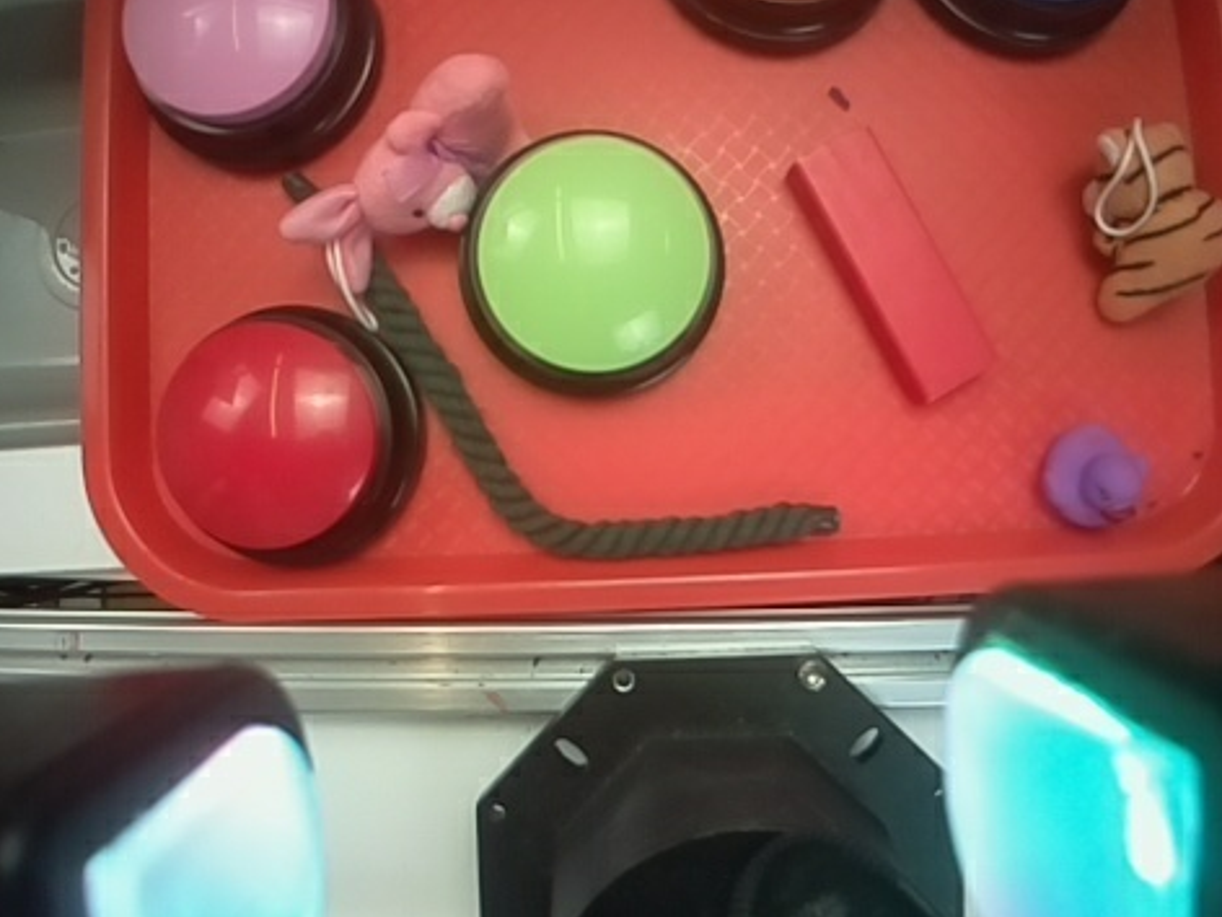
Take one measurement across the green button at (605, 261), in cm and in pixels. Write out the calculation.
Real span ≈ 8.4 cm
Edges: (464, 261), (721, 261)
Apparent span = 721 − 464 = 257 px
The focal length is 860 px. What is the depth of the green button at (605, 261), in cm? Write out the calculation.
Depth = focal length × real span / apparent span = 860 × 8.4 / 257 = 28.1 cm
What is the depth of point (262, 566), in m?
0.31
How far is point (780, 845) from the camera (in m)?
0.21
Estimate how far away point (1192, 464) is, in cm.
30.6
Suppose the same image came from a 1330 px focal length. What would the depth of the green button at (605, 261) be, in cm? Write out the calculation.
Depth = focal length × real span / apparent span = 1330 × 8.4 / 257 = 43.5 cm
